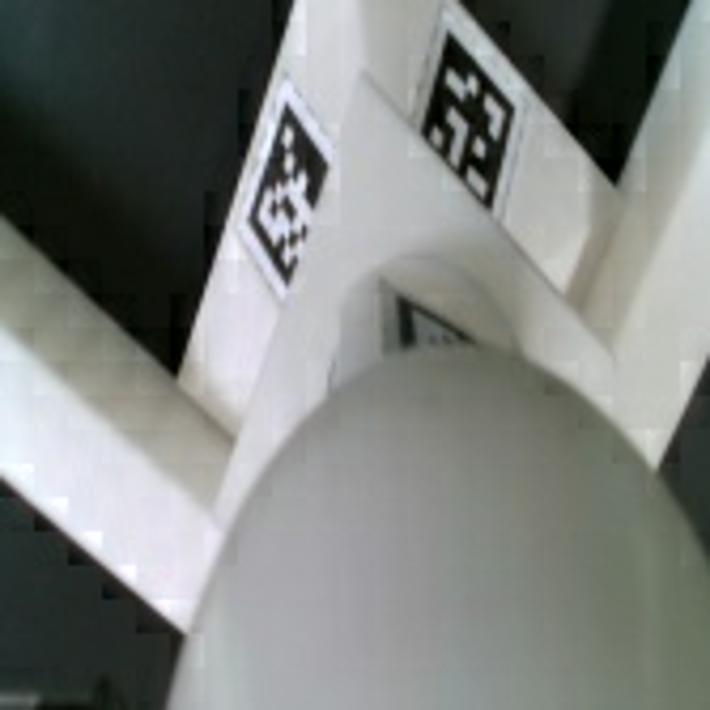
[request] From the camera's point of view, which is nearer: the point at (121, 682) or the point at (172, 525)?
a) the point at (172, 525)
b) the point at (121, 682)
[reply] a
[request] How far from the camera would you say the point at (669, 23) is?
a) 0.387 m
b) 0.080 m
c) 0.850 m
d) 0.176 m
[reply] d
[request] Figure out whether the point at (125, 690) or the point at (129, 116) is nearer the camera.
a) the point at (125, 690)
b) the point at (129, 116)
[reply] b
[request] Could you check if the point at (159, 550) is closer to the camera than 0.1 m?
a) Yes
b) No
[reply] b
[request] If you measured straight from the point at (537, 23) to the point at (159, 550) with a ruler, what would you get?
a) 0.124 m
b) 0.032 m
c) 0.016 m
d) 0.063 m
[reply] a
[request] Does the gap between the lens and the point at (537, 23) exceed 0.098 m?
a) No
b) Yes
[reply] b
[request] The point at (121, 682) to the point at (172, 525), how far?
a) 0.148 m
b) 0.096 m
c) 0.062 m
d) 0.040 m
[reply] c
